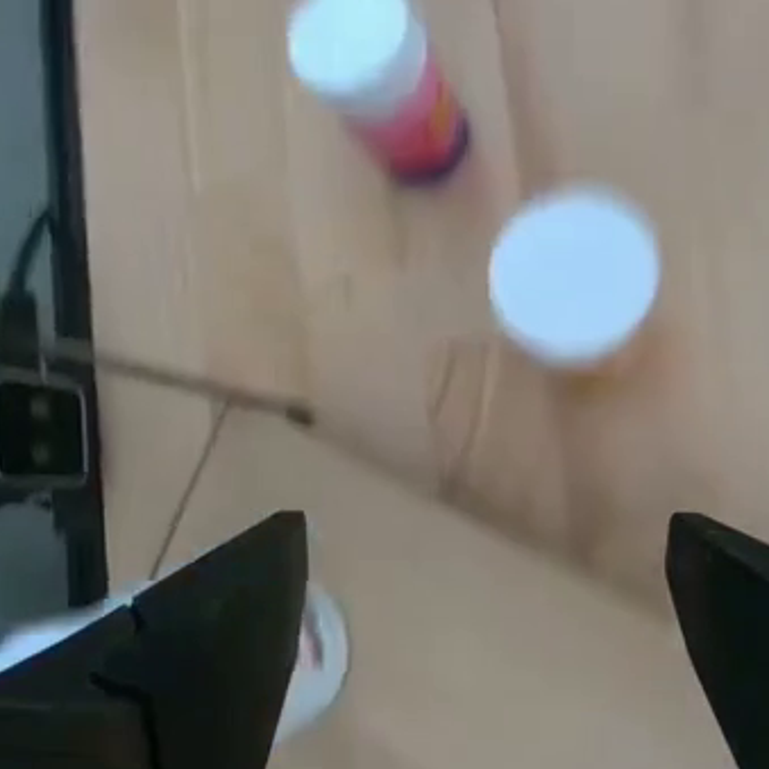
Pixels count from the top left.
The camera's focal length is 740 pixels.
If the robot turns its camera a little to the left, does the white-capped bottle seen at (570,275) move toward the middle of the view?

no

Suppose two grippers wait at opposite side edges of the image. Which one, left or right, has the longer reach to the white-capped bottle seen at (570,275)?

left

